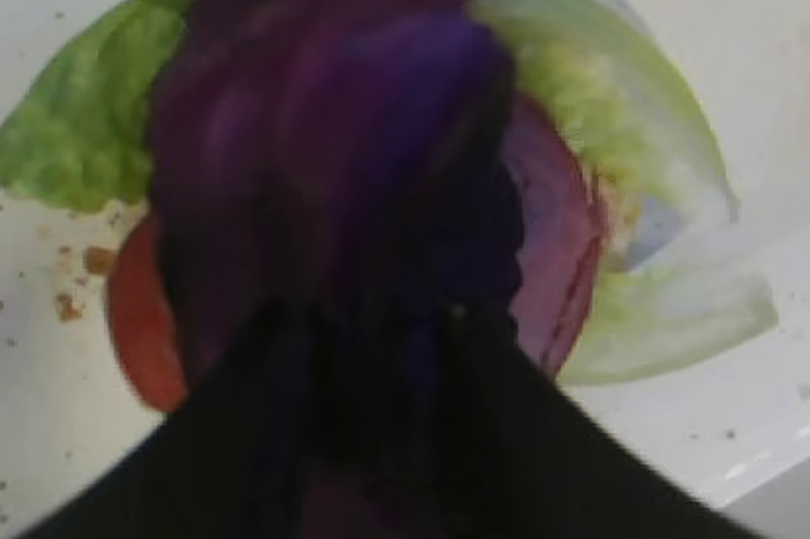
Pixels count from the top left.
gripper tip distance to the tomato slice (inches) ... 2
